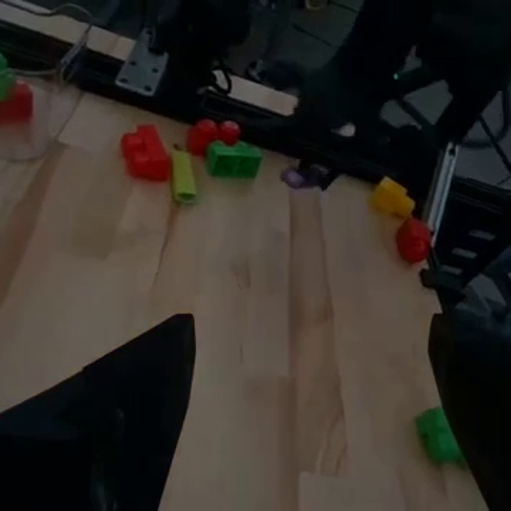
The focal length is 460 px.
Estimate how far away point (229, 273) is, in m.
0.467
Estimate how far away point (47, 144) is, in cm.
49.4
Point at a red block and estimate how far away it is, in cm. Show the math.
Location: (142, 149)
Edge pixels: (134, 133), (157, 180)
Apparent size = sqrt((157 - 134)^2 + (180 - 133)^2) = 52 px
Real size ≈ 6.0 cm
Distance = focal length * real size / apparent size = 460 * 6.0 / 52 = 53.1 cm
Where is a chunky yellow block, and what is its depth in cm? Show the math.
Location: (392, 203)
Edge pixels: (375, 190), (411, 208)
Apparent size = sqrt((411 - 375)^2 + (208 - 190)^2) = 40 px
Real size ≈ 5.7 cm
Distance = focal length * real size / apparent size = 460 * 5.7 / 40 = 65.5 cm
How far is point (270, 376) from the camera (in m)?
0.405
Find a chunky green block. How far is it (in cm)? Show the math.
Location: (234, 161)
Edge pixels: (207, 158), (259, 161)
Apparent size = sqrt((259 - 207)^2 + (161 - 158)^2) = 52 px
Real size ≈ 6.5 cm
Distance = focal length * real size / apparent size = 460 * 6.5 / 52 = 57.5 cm
